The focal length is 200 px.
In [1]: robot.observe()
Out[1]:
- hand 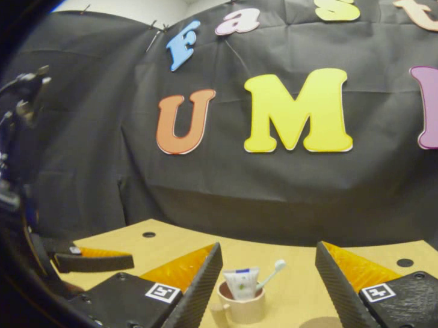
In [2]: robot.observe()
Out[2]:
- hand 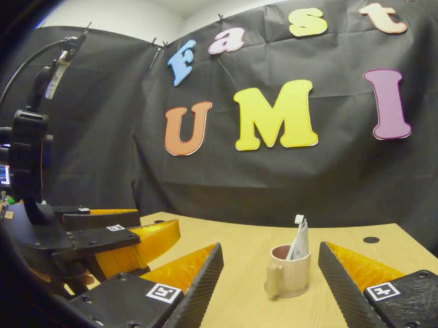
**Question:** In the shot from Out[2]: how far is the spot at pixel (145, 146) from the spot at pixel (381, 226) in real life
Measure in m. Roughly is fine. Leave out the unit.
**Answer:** 1.30

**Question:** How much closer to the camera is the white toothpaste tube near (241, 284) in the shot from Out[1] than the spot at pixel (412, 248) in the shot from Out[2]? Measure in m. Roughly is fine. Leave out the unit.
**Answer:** 0.05

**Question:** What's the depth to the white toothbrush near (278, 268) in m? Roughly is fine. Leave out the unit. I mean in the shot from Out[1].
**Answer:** 0.26

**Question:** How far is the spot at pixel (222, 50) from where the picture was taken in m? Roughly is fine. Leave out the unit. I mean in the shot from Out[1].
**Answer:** 0.74

